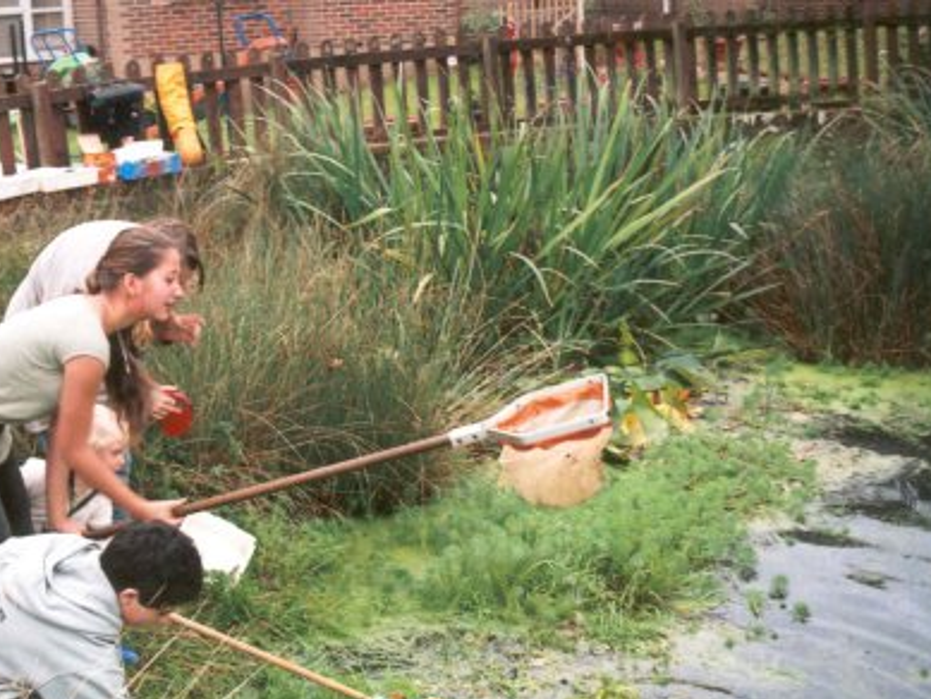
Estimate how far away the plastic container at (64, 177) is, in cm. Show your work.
Endpoints: (32, 177), (98, 170)
Actual size ≈ 35.3 cm
Size in the image = √((98 - 32)² + (177 - 170)²) = 66 px
Focal length ≈ 1890 px
Depth = focal length × actual size / size in the image = 1890 × 35.3 / 66 = 1010.9 cm
